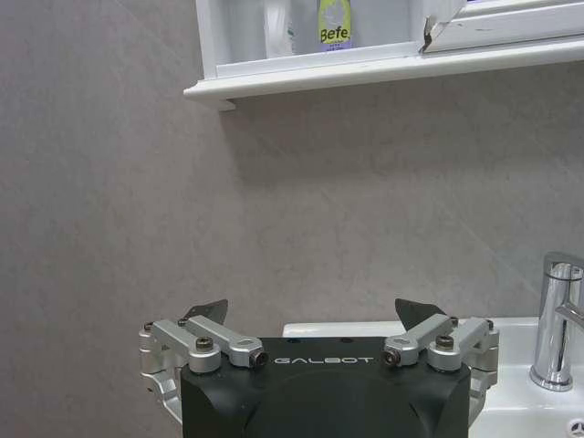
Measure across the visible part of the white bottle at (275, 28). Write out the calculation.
True size ≈ 3.6 cm
Opposite edges: (265, 29), (292, 27)
Size in pixels = √((292 − 265)² + (29 − 27)²) = 27 px
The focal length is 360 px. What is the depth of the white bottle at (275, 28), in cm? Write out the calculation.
Distance from the camera = focal length × true size / size in pixels = 360 × 3.6 / 27 = 48.0 cm
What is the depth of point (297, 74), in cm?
44.6
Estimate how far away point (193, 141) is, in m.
0.588
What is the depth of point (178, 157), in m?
0.597
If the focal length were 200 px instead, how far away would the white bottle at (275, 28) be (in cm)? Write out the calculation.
Distance from the camera = focal length × true size / size in pixels = 200 × 3.6 / 27 = 26.7 cm
